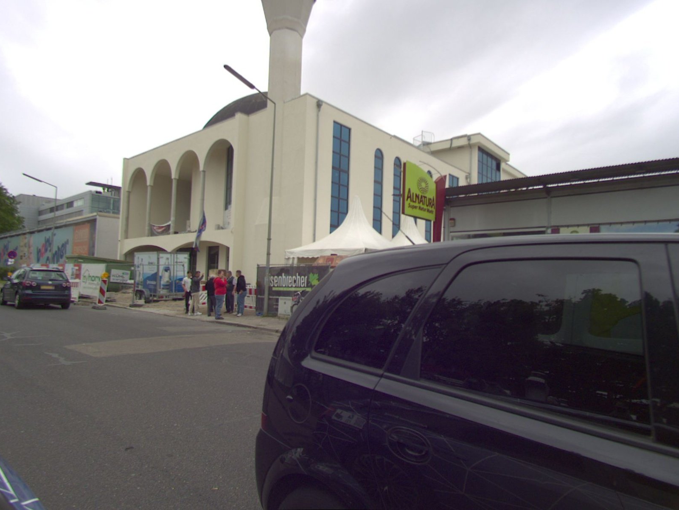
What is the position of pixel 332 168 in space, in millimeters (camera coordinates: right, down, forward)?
(-452, -5127, 25922)

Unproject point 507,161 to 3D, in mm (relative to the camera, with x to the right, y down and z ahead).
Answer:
(18040, -9819, 45945)

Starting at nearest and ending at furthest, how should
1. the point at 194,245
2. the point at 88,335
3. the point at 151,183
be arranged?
the point at 88,335 → the point at 194,245 → the point at 151,183

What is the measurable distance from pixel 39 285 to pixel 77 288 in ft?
15.4

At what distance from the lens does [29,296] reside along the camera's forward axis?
14.8 m

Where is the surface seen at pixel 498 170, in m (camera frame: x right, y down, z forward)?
(17.00, -8.79, 45.64)

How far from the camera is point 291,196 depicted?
24.5m

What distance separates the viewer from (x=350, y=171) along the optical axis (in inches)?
1071

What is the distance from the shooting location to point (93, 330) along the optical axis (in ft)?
34.0

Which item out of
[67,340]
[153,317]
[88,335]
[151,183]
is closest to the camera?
[67,340]

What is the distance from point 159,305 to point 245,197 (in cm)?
959

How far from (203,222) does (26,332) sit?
21.1 m

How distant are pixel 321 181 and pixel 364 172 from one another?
14.3 feet

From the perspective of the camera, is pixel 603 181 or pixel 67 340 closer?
pixel 67 340

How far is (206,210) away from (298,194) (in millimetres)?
11646

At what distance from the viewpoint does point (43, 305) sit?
15.3 metres

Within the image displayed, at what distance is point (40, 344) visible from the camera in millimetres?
8169

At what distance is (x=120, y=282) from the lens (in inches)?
1297

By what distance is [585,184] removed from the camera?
1403 cm

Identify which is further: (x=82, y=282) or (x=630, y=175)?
(x=82, y=282)

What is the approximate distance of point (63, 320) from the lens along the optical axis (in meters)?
12.4

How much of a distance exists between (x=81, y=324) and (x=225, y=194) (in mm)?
21105

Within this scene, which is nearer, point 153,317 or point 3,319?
point 3,319
